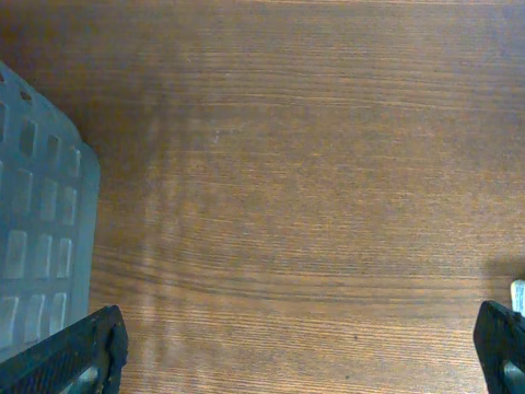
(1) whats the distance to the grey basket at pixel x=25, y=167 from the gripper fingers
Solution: 215 millimeters away.
